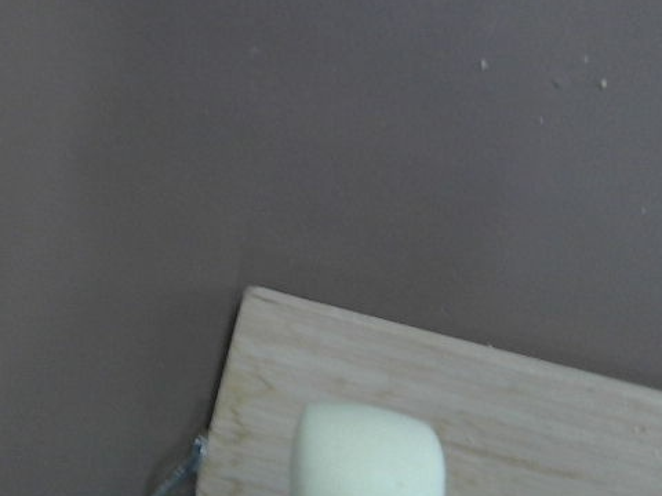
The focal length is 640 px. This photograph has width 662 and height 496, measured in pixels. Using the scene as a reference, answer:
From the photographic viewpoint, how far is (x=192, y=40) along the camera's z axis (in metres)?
0.26

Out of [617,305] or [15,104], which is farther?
[617,305]

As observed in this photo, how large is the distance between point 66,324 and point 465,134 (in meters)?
0.18

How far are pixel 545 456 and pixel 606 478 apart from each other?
26 millimetres

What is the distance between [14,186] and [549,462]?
24.4 centimetres

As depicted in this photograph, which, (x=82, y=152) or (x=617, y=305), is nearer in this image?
(x=82, y=152)

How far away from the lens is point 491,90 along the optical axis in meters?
0.27

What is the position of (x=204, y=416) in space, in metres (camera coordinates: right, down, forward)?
(-0.053, 0.071, 0.270)

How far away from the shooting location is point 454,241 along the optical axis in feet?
0.89

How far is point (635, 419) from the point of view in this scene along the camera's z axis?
0.26m

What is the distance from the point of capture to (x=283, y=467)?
0.25 m

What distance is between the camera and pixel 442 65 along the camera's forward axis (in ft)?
0.86

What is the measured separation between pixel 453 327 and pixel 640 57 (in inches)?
5.43

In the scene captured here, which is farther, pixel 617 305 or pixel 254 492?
pixel 617 305

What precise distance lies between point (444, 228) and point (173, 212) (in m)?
0.11

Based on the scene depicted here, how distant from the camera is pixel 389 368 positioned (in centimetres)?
25.4

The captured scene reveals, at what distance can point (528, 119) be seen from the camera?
0.27 metres

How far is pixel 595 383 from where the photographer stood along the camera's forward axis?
263 millimetres

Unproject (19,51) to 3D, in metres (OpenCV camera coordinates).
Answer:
(-0.127, -0.080, 0.251)

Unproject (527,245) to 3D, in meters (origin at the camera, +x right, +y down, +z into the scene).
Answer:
(0.083, -0.001, 0.274)

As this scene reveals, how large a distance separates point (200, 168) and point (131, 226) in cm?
3.8
